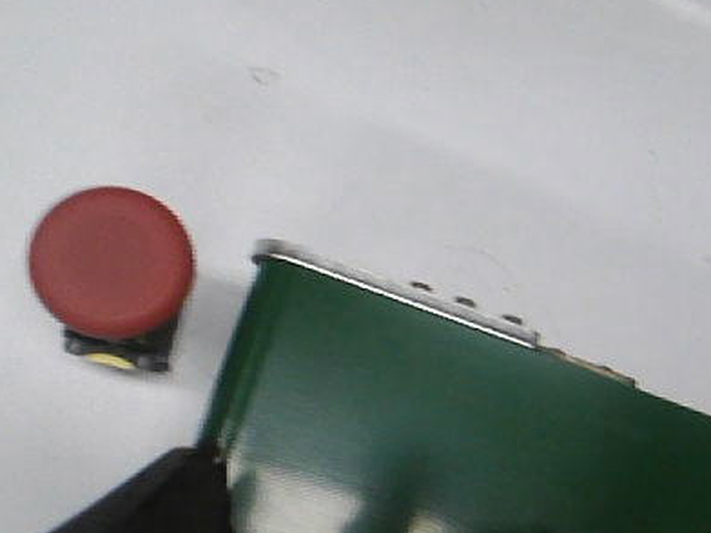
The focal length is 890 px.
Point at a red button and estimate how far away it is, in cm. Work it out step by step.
Position in the image: (111, 254)
Opposite edges: (111, 187), (111, 338)
Span in pixels = 338 - 187 = 151 px
Physical span: about 3.8 cm
Depth = focal length * physical span / span in pixels = 890 * 3.8 / 151 = 22.4 cm
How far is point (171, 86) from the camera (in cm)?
30.6
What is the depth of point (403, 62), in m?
0.33
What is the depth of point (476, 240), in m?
0.33
